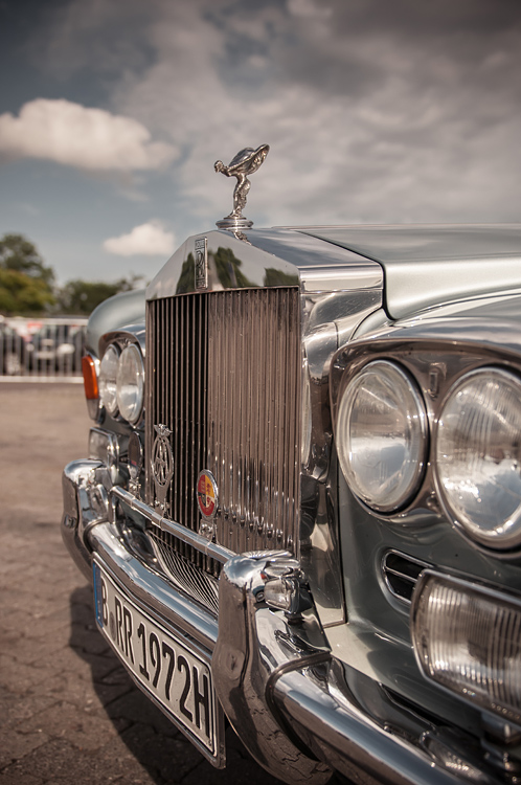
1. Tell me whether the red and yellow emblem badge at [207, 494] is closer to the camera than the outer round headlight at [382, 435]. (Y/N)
N
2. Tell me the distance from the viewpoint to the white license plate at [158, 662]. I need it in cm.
The camera sees the white license plate at [158, 662] at a depth of 125.5 cm.
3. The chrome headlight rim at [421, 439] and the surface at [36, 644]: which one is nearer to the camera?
Between the chrome headlight rim at [421, 439] and the surface at [36, 644], the lens is nearest to the chrome headlight rim at [421, 439].
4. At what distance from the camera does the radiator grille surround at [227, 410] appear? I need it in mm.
The radiator grille surround at [227, 410] sits 1289 mm from the camera.
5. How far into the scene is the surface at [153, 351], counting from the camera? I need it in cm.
The estimated depth of the surface at [153, 351] from the camera is 149.6 cm.
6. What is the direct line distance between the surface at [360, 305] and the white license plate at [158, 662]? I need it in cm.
The white license plate at [158, 662] lies at a distance from the surface at [360, 305] of about 54.3 cm.
